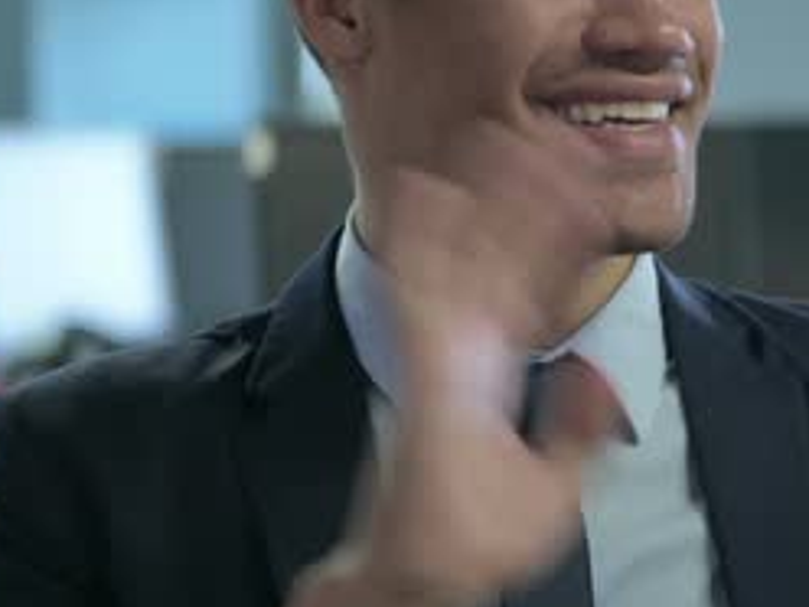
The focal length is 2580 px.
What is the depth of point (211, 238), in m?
4.277
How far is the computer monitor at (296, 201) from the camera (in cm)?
282.2
